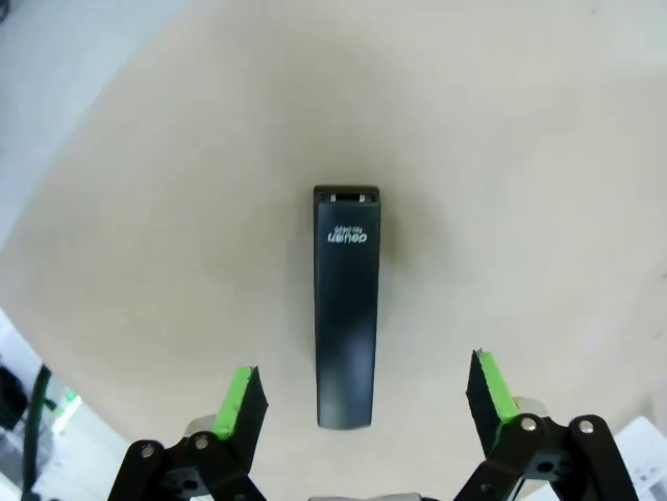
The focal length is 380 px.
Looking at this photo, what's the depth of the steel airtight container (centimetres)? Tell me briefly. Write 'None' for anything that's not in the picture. None
Give the pixel coordinates of a stapler. Write 'None' for anything that's not in the picture. (346, 308)
